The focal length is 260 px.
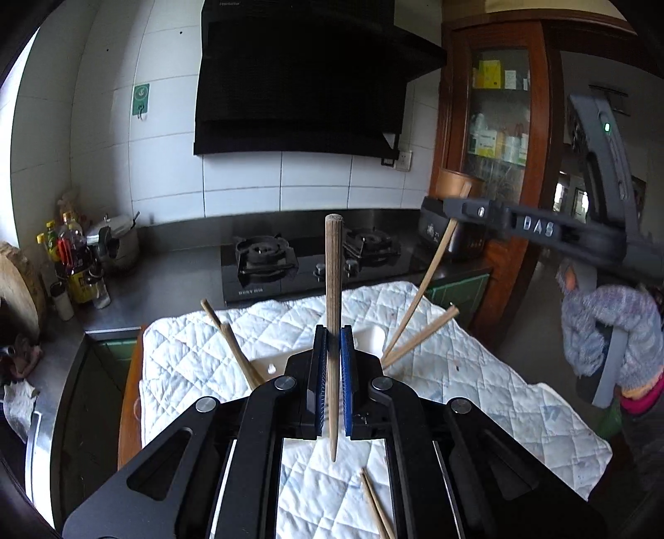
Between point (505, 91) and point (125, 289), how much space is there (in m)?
1.78

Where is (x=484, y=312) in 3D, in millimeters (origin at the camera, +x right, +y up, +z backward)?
(755, -224, -1119)

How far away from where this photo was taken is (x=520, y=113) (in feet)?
2.60

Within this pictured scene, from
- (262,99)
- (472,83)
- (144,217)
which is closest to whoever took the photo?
(262,99)

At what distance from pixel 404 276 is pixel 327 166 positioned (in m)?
0.59

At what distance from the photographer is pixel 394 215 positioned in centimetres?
130.6

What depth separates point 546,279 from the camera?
1265mm

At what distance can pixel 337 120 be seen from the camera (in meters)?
0.91

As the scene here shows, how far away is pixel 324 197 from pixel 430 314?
2.405ft

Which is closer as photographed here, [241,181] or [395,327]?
[395,327]

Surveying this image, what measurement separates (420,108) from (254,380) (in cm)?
140.6

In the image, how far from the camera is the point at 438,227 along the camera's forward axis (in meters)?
1.02

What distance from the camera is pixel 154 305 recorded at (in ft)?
1.91

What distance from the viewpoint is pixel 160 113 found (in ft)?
2.21

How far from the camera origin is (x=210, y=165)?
0.86 metres

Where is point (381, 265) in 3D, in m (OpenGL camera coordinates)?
(0.169, 0.010, -0.926)

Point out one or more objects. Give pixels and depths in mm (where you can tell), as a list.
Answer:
- white utensil holder [371, 337]: 359 mm
- quilted cloth [477, 372]: 443 mm
- wooden chopstick [334, 269]: 107 mm
- knitted sleeve [638, 326]

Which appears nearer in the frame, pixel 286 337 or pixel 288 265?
pixel 286 337
